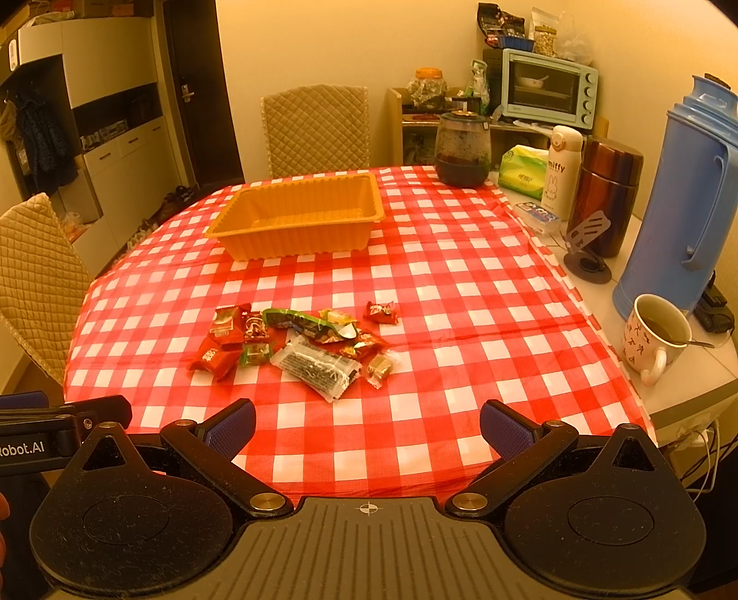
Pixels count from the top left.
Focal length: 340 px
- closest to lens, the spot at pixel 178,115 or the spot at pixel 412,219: the spot at pixel 412,219
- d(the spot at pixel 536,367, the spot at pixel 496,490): 32.9 centimetres
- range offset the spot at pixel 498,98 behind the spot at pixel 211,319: 67.6 centimetres
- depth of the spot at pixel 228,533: 4.6 centimetres
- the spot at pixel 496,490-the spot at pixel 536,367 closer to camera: the spot at pixel 496,490
